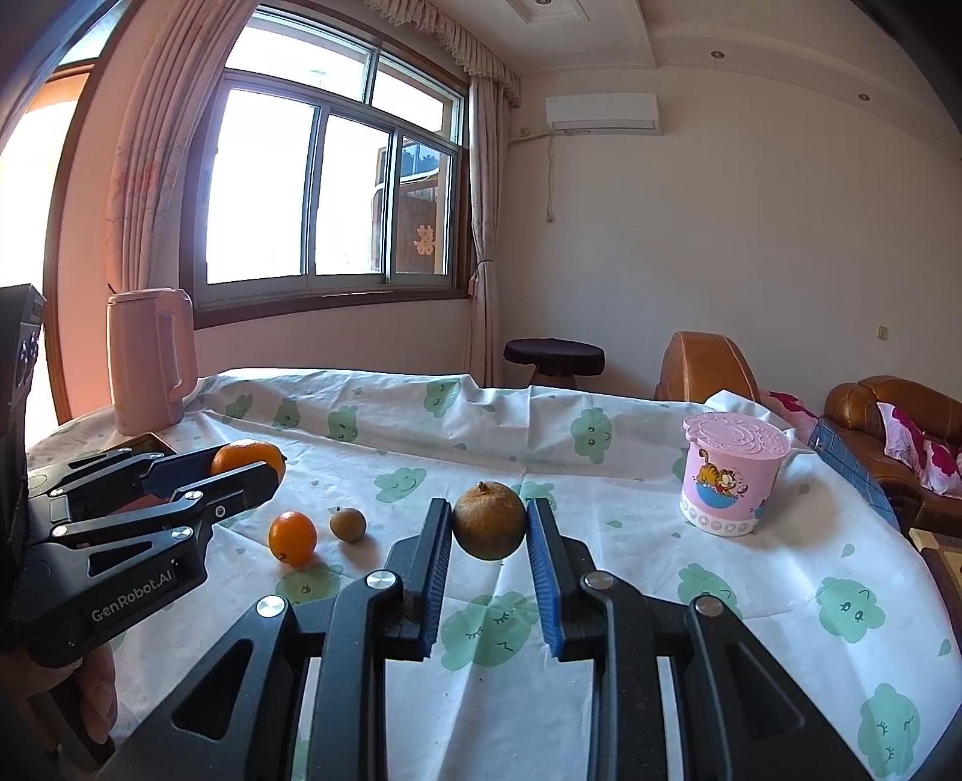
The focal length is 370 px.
Would the brown round fruit at 491,521 need a longer hook than the small brown fruit at 347,524 to pull it in to the camera? Format: JSON

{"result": "no"}

If I poke the pink lidded tub at 730,482 on its left side, will it slide toward the centre of the photo? Format: JSON

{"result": "no"}

